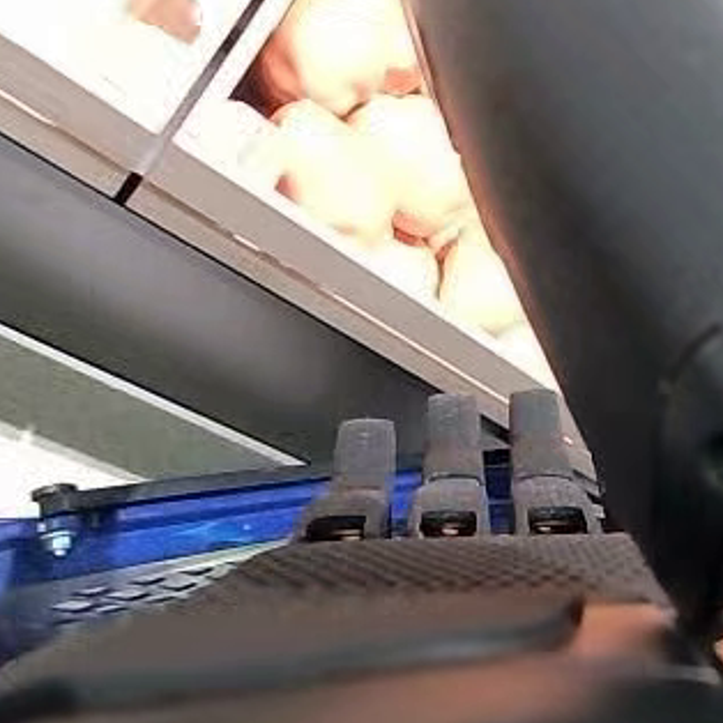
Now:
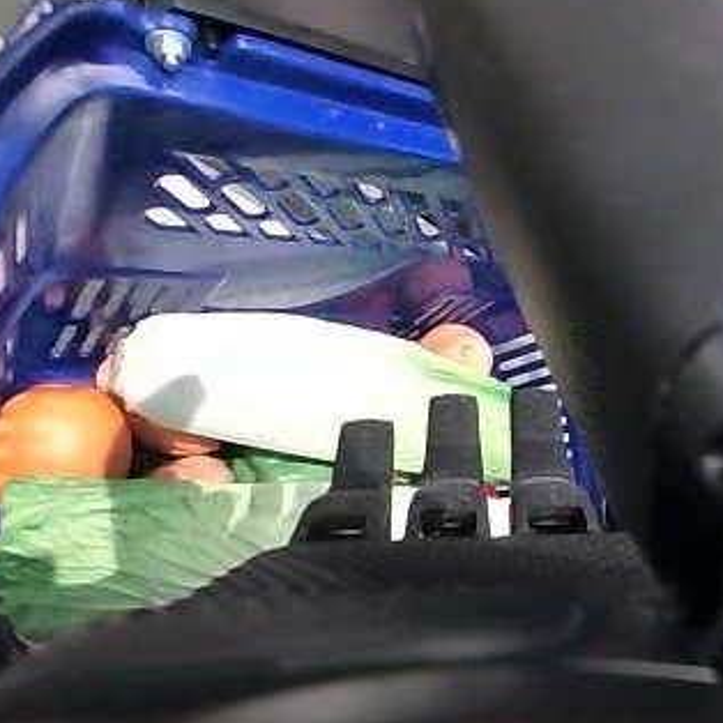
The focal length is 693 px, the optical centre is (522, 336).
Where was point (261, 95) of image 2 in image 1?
[138, 542]
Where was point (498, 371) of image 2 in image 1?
hidden
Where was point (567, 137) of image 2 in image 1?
on the gripper
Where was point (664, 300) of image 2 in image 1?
on the gripper
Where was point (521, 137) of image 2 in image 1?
on the gripper
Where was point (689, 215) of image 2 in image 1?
on the gripper
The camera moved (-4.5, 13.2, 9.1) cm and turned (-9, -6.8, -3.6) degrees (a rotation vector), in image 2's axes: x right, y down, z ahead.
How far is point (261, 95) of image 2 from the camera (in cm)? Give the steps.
Same point in image 1: (138, 542)
Lens distortion: small
Without the rotation = (138, 542) rotated by (9, 6.8, 3.6) degrees = (241, 400)
Parallax in y = 400 − 95 = 305 px
Pixels from centre = 400 − 336 = 64 px
Depth = (focal length × move down − pixels from centre × move ahead) ÷ parallax = (693 × 13.2 − 64 × 9.1) ÷ 305 = (9147.6 − 582.4) ÷ 305 = 8565.2 ÷ 305 = 28.1 cm
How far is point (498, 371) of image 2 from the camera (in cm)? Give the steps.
Same point in image 1: hidden, so can't triangulate
Depth ≈ 56.8 cm
